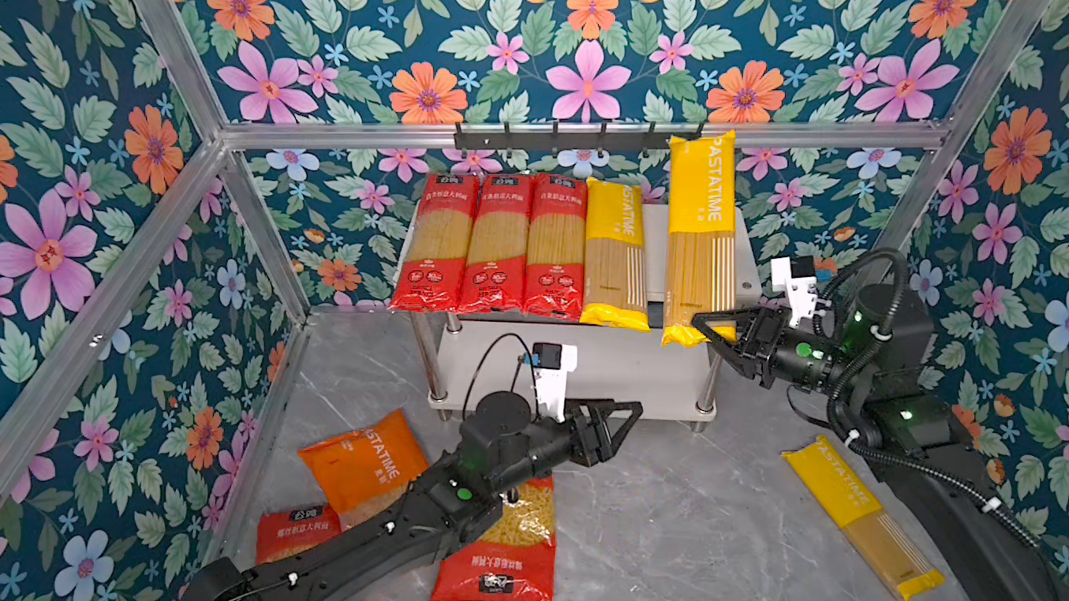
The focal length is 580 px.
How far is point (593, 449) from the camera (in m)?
0.654
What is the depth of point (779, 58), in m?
0.874
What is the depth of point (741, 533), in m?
0.933
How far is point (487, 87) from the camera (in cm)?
90.1
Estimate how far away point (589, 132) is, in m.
0.940
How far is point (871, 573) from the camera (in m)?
0.876
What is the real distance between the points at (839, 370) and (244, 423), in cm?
100.2
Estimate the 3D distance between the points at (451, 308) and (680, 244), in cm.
29.6
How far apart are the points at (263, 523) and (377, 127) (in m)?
0.664
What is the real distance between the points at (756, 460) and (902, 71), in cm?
65.3
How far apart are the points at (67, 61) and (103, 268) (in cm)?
24.2
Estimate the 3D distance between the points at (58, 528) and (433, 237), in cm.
57.3
